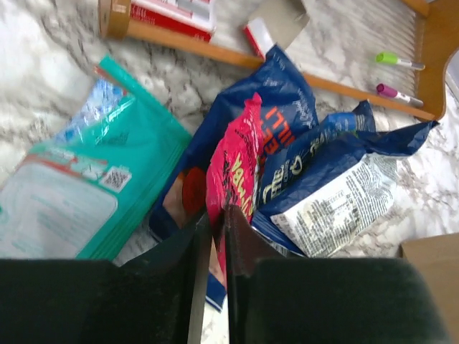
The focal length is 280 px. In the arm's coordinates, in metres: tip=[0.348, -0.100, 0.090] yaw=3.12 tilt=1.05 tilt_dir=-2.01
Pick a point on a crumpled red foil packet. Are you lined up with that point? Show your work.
Crumpled red foil packet: pixel (233, 153)
Going straight down, the gripper lands at: (162, 204)
Offset right in the image ≈ 0.009 m
Offset up in the image ≈ 0.030 m
Image right, in the arm's axes = (cos(yaw), sin(yaw)) = (cos(3.12), sin(3.12)) = (-1.000, 0.022)
Image up, in the arm's axes = (-sin(yaw), cos(yaw)) = (-0.022, -1.000)
Move = offset right · image right + offset up · image up = 0.009 · (-1.000, 0.022) + 0.030 · (-0.022, -1.000) = (-0.010, -0.030) m
New position = tip + move = (0.348, -0.100) + (-0.010, -0.030) = (0.338, -0.130) m
Distance to move = √((-0.010)² + (-0.030)²) = 0.032 m
Lined up (within 0.02 m)? 0.032 ≥ 0.02, so no
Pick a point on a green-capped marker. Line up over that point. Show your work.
Green-capped marker: pixel (391, 59)
Going straight down, the gripper lands at: (162, 204)
Offset right in the image ≈ 0.307 m
Offset up in the image ≈ 0.183 m
Image right, in the arm's axes = (cos(yaw), sin(yaw)) = (cos(3.12), sin(3.12)) = (-1.000, 0.022)
Image up, in the arm's axes = (-sin(yaw), cos(yaw)) = (-0.022, -1.000)
Move = offset right · image right + offset up · image up = 0.307 · (-1.000, 0.022) + 0.183 · (-0.022, -1.000) = (-0.311, -0.176) m
New position = tip + move = (0.348, -0.100) + (-0.311, -0.176) = (0.037, -0.276) m
Distance to move = √((-0.311)² + (-0.176)²) = 0.357 m
Lined up to begin with (within 0.02 m)? 0.357 ≥ 0.02, so no
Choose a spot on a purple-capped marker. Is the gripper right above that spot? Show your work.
Purple-capped marker: pixel (387, 90)
Going straight down, the gripper lands at: (162, 204)
Offset right in the image ≈ 0.301 m
Offset up in the image ≈ 0.140 m
Image right, in the arm's axes = (cos(yaw), sin(yaw)) = (cos(3.12), sin(3.12)) = (-1.000, 0.022)
Image up, in the arm's axes = (-sin(yaw), cos(yaw)) = (-0.022, -1.000)
Move = offset right · image right + offset up · image up = 0.301 · (-1.000, 0.022) + 0.140 · (-0.022, -1.000) = (-0.304, -0.133) m
New position = tip + move = (0.348, -0.100) + (-0.304, -0.133) = (0.044, -0.233) m
Distance to move = √((-0.304)² + (-0.133)²) = 0.332 m
Lined up (within 0.02 m)? 0.332 ≥ 0.02, so no
